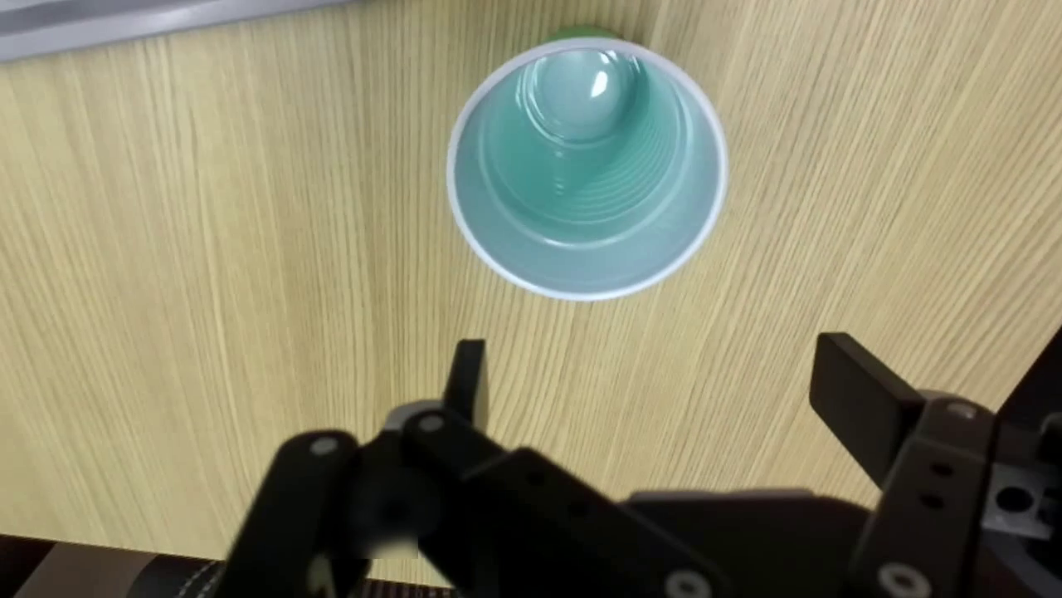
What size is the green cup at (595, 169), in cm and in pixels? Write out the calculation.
Actual size ≈ 9.0 cm
Opposite edges: (447, 169), (727, 169)
Size in pixels = 727 - 447 = 280 px
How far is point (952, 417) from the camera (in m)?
0.108
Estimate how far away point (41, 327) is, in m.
0.406
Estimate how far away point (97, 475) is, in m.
0.492
